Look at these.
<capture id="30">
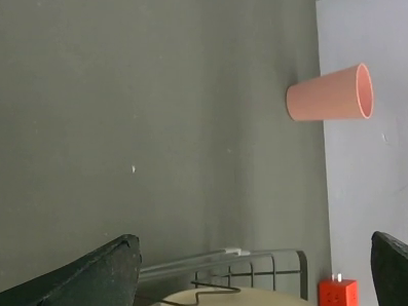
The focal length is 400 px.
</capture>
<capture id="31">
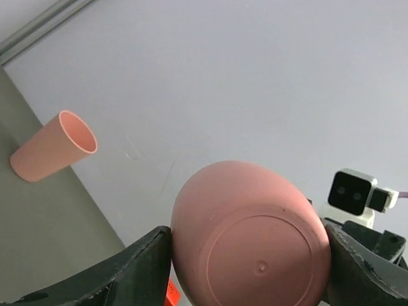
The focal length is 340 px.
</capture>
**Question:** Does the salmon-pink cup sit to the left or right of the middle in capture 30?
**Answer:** right

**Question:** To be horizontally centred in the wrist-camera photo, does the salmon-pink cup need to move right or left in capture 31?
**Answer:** right

